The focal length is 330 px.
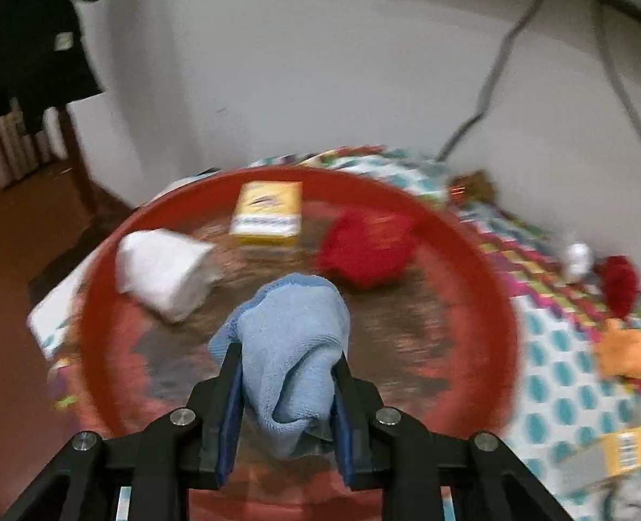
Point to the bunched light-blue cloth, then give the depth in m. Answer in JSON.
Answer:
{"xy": [294, 335], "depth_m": 0.100}

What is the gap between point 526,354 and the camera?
235 mm

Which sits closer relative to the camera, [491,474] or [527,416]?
[491,474]

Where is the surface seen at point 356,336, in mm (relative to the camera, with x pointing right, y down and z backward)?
(27, 55, -241)

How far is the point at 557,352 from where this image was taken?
0.237 meters

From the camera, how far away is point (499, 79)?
0.320 meters

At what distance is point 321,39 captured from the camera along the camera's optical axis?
1.390 ft

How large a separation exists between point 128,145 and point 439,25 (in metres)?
1.038

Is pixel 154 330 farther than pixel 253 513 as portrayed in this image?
Yes

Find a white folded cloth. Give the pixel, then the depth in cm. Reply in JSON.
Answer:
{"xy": [165, 276], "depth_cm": 20.9}

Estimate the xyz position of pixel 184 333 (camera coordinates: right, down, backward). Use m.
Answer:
(-0.100, 0.054, -0.226)

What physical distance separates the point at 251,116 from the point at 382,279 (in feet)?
1.581

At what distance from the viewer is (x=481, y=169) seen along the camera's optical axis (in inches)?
15.88

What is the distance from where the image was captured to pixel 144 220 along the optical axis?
0.885 ft

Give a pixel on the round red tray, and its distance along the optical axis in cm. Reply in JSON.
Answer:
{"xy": [114, 281], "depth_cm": 23.2}

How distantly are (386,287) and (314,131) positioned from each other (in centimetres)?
35.5

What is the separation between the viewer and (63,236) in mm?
1287

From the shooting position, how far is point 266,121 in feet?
1.901

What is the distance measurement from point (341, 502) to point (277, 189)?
0.276 meters

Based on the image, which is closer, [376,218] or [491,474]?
[491,474]
